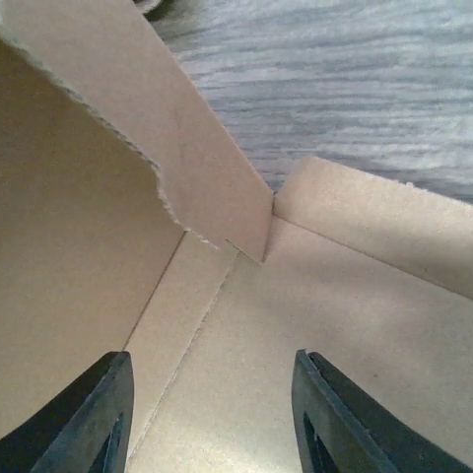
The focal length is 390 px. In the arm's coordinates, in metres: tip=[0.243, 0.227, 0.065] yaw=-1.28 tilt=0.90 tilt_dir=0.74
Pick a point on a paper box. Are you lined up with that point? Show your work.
Paper box: pixel (84, 217)
Where the gripper would land if lowered vertically: (282, 374)
Gap right in the image: about -0.036 m
Gap up in the image: about 0.044 m
Image right, in the arm's axes = (cos(yaw), sin(yaw)) = (cos(-1.28), sin(-1.28)) = (0.287, -0.958)
Image up, in the arm's axes = (-sin(yaw), cos(yaw)) = (0.958, 0.287)
Move = gap right * image right + gap up * image up = -0.036 * (0.287, -0.958) + 0.044 * (0.958, 0.287) = (0.032, 0.047) m
Target = tip + move = (0.243, 0.227) + (0.032, 0.047) = (0.275, 0.274) m
Distance to move = sqrt(0.032^2 + 0.047^2) = 0.057 m
Lined up (within 0.02 m)? 0.057 >= 0.02, so no
